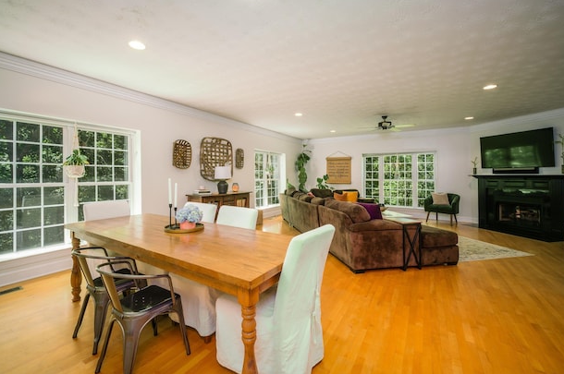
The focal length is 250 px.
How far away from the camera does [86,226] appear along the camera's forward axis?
7.42ft

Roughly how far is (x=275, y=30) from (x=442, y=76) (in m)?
2.36

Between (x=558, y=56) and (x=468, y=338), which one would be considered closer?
(x=468, y=338)

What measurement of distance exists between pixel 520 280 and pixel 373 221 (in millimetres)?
1770

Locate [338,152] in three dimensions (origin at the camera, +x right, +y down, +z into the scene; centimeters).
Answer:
(184, -112, 801)

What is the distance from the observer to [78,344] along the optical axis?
1.79 metres

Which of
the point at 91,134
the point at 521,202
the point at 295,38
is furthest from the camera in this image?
the point at 521,202

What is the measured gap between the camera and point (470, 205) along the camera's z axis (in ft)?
21.0

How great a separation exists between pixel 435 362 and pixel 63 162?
4375 millimetres

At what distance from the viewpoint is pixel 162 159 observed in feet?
13.7

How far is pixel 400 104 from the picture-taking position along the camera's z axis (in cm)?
439

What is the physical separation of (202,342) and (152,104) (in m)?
3.64

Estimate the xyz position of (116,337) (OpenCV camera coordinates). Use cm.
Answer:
(-128, 116, 187)

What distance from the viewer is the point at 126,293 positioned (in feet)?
7.59

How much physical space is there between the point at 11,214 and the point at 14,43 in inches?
73.2

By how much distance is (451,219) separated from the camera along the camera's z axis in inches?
246

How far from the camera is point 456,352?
5.71 ft

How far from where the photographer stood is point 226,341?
1.53 meters

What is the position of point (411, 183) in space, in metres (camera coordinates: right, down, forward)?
(3.74, -0.11, 7.13)

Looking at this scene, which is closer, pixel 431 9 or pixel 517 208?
pixel 431 9

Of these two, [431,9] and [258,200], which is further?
[258,200]

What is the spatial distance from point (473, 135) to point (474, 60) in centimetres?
440

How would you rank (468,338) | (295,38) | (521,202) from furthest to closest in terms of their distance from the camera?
1. (521,202)
2. (295,38)
3. (468,338)
